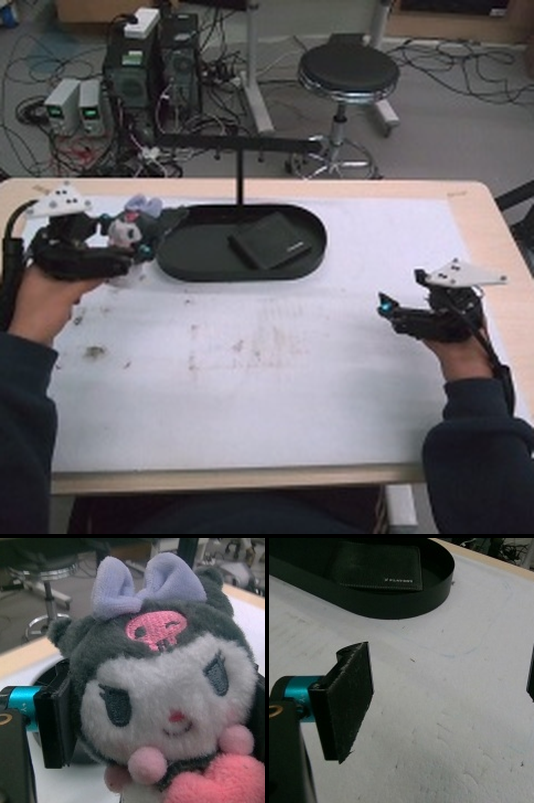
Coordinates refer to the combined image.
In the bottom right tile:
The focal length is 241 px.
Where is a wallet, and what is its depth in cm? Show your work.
Pixel: (377, 566)
Edges: (332, 563), (421, 570)
Apparent size = sqrt((421 - 332)^2 + (570 - 563)^2) = 89 px
Physical size: about 10.4 cm
Depth = focal length * physical size / apparent size = 241 * 10.4 / 89 = 28.2 cm
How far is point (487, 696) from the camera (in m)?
0.199
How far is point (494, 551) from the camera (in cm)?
163.3
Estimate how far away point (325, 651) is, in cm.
21.4
